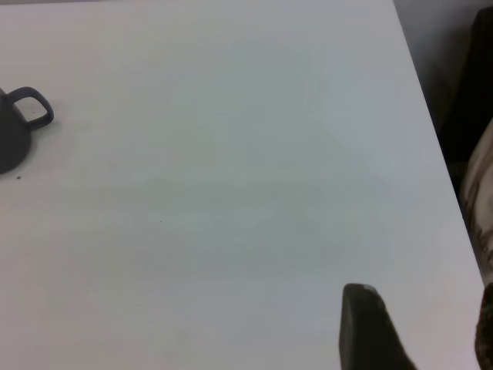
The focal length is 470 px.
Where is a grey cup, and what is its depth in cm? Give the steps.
Pixel: (11, 136)
Edge pixels: (26, 87), (26, 156)
Size in pixels = 156 - 87 = 69 px
Actual size: about 8.3 cm
Distance = focal length * actual size / size in pixels = 470 * 8.3 / 69 = 56.5 cm
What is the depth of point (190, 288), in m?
0.48
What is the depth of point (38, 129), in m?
0.59
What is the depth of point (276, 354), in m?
0.45
